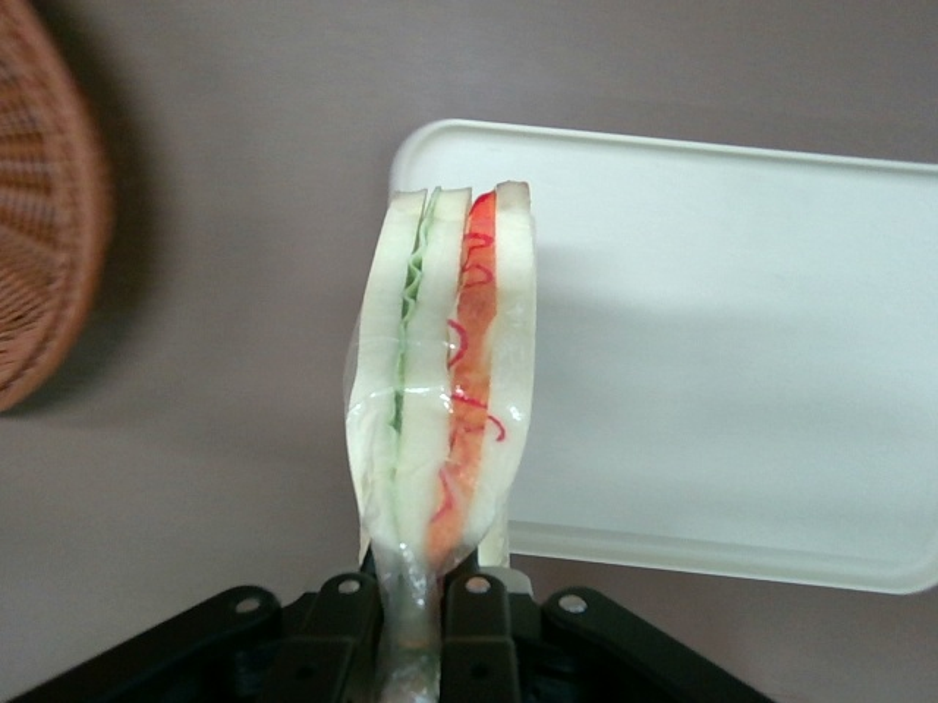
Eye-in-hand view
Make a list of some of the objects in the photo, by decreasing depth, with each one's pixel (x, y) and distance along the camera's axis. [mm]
- white plastic tray: [737, 369], 345 mm
- brown wicker basket: [54, 204], 324 mm

